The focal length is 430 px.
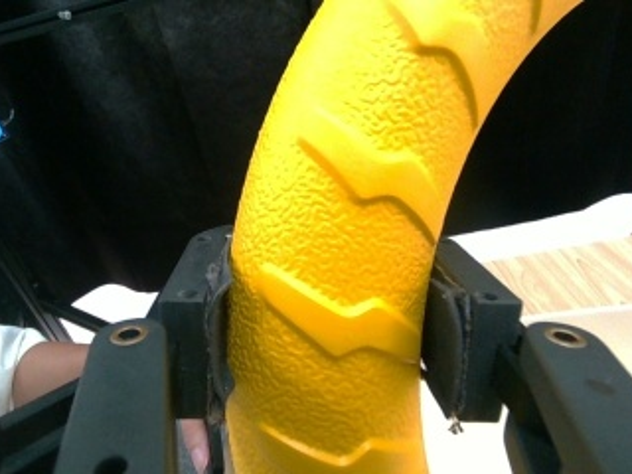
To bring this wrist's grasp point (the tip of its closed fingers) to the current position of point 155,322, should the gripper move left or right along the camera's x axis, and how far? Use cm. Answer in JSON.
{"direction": "left", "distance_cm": 2.8}

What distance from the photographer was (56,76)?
3.468 ft

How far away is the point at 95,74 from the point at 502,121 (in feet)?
3.573

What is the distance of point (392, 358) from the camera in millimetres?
81

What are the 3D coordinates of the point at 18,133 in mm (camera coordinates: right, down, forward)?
(-826, -288, 1126)

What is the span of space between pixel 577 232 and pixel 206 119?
1036mm

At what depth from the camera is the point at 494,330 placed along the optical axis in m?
0.076

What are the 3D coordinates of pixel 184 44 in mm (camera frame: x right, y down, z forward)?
(-324, -474, 1031)

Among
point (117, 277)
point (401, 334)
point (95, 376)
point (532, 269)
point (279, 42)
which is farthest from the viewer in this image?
point (117, 277)

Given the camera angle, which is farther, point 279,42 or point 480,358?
point 279,42

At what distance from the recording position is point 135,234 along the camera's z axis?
134.5cm

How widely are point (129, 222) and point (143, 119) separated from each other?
1.171 ft

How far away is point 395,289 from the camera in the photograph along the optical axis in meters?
0.078

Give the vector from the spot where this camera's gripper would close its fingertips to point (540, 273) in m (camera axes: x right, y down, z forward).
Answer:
(0.249, 0.034, 0.384)

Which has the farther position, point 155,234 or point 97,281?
point 97,281

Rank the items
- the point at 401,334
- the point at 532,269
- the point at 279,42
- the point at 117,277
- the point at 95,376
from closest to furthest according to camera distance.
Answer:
the point at 95,376 → the point at 401,334 → the point at 532,269 → the point at 279,42 → the point at 117,277

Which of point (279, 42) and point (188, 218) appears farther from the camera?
point (188, 218)

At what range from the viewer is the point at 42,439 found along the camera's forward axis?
61 mm

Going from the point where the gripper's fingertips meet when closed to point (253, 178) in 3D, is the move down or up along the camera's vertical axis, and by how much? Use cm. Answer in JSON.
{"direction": "up", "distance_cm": 1.8}

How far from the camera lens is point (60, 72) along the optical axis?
1.050 meters

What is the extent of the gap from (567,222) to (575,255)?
833 millimetres

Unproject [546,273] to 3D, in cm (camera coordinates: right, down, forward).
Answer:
(25.4, 4.1, 49.6)

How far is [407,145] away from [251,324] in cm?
4.3

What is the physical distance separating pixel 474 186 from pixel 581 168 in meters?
0.328

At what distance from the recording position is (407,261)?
0.079 meters

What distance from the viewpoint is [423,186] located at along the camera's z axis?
76 mm

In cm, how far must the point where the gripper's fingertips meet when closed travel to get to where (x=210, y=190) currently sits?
118.5
